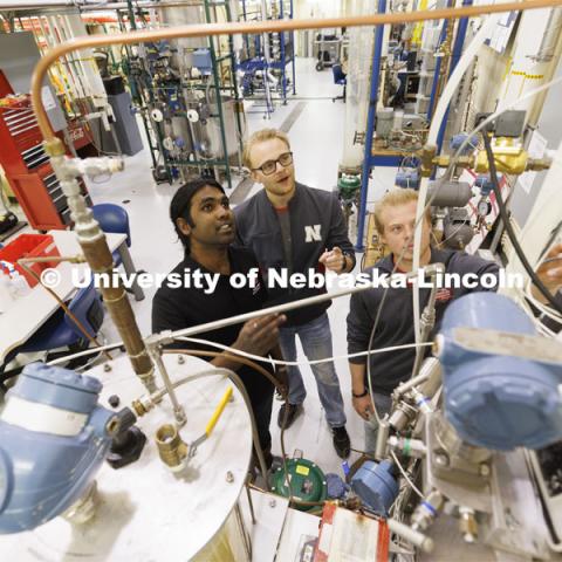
How much is the width of the black letterman jacket near (303, 241)?
A: 56cm
B: 104cm
=> A
How much is the width of the black t-shirt near (212, 309)?
A: 98cm
B: 51cm
C: 13cm
D: 26cm
=> B
The black t-shirt near (212, 309) — depth?
A: 72cm
B: 309cm
C: 149cm
=> C
What is the length of the eyeglasses near (273, 164) at its widest or tallest, whichever is longer?
A: 7cm
B: 33cm
C: 15cm
D: 71cm
=> C
